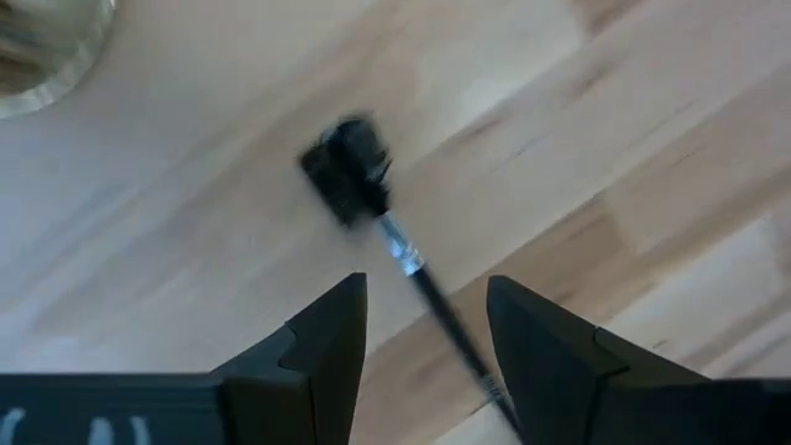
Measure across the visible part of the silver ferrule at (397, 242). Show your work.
Physical size ≈ 2.1 cm
Endpoints: (381, 218), (417, 271)
Size in pixels = √((417 - 381)² + (271 - 218)²) = 64 px
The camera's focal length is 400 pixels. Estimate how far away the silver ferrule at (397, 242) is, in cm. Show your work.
Depth = focal length × physical size / size in pixels = 400 × 2.1 / 64 = 13.1 cm
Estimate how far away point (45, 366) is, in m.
0.120
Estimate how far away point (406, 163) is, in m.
0.123
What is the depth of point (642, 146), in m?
0.133
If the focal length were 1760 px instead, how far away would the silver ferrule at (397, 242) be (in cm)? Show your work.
Depth = focal length × physical size / size in pixels = 1760 × 2.1 / 64 = 57.8 cm
